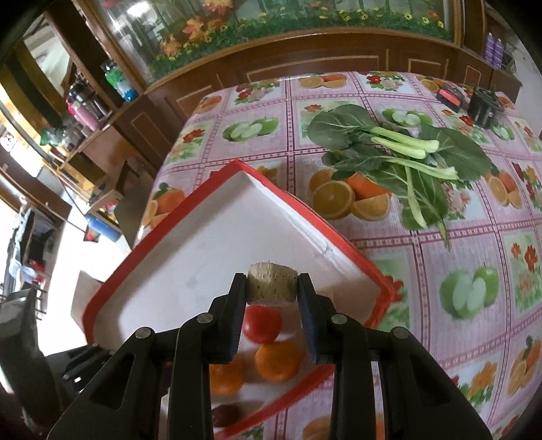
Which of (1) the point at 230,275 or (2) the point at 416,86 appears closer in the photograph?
(1) the point at 230,275

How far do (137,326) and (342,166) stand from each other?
0.29 metres

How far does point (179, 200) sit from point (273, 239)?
14.0 cm

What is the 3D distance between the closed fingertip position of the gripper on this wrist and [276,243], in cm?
6.4

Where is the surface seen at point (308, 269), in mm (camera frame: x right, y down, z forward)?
(33, 38, 172)

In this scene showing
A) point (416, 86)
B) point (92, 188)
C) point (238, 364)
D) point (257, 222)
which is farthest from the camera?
point (92, 188)

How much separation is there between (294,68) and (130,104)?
892 millimetres

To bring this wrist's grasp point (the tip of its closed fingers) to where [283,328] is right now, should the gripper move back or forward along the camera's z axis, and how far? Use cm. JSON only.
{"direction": "forward", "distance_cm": 2.5}

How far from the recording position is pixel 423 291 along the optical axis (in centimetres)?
13.6

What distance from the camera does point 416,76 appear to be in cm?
25.1

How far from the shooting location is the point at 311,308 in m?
0.08

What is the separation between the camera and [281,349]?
0.419ft

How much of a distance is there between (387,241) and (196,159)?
0.26m

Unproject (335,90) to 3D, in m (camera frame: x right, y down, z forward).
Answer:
(0.108, -0.222, 0.277)

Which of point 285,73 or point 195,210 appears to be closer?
point 195,210

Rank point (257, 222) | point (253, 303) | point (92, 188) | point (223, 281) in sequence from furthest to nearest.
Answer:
point (92, 188), point (257, 222), point (223, 281), point (253, 303)

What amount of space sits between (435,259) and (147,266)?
297 millimetres

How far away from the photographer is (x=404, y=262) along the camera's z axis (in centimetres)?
15.3

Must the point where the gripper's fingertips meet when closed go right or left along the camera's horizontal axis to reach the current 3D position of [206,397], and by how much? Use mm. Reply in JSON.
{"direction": "left", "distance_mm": 19}

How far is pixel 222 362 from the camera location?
6.4 centimetres

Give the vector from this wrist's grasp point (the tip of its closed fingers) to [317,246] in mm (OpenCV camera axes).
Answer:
(41, -18, 50)

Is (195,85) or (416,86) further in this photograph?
(195,85)

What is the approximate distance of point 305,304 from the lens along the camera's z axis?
9.0 cm

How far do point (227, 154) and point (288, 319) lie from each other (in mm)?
219

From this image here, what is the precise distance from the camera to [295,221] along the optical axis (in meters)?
0.19

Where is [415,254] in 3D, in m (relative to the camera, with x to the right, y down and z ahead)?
(0.131, 0.025, 0.153)

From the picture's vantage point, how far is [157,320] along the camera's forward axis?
0.18 metres
